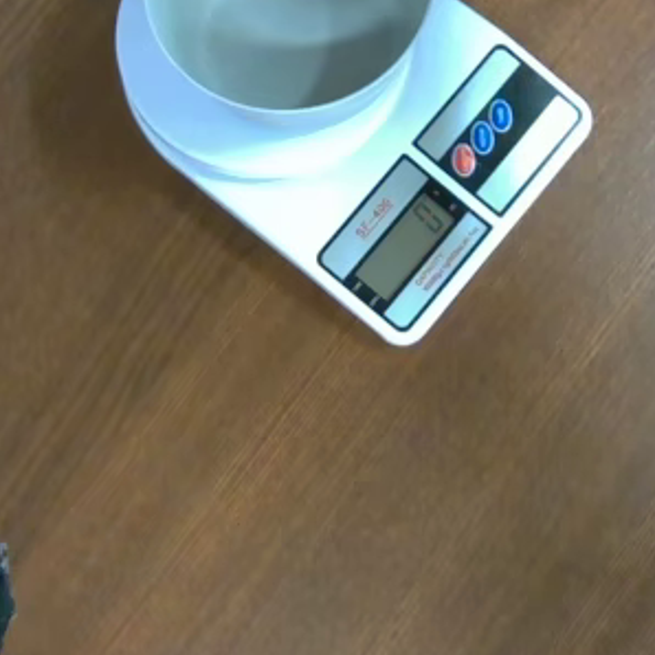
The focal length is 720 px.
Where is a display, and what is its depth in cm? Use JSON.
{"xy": [387, 267], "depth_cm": 33.9}
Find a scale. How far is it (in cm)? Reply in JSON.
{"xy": [387, 196], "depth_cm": 34.1}
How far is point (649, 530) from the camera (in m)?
0.335
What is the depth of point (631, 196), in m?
0.358
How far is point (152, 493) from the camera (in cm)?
34.6
